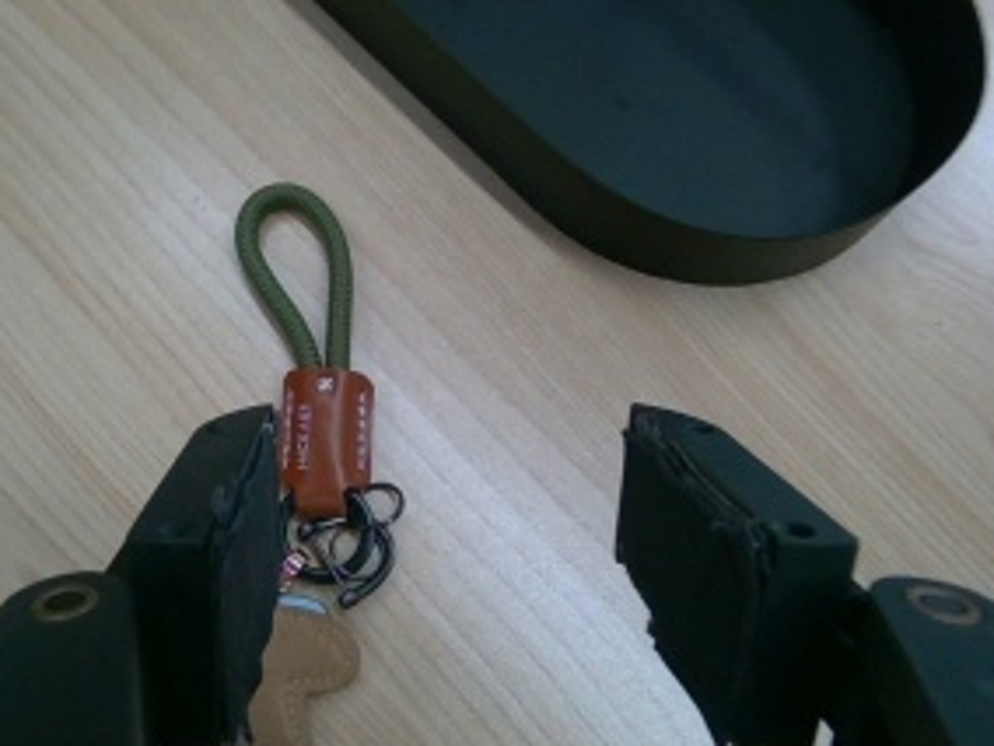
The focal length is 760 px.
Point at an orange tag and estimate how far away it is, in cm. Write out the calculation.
Position in the image: (330, 394)
Edge pixels: (322, 517), (329, 370)
Size in pixels = √((329 − 322)² + (517 − 370)²) = 147 px
True size ≈ 4.0 cm
Depth = focal length × true size / size in pixels = 760 × 4.0 / 147 = 20.7 cm
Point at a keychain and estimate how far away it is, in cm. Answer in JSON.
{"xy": [344, 506], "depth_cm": 20.5}
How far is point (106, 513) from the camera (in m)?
0.209
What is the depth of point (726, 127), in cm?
25.1
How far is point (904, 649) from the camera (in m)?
0.060
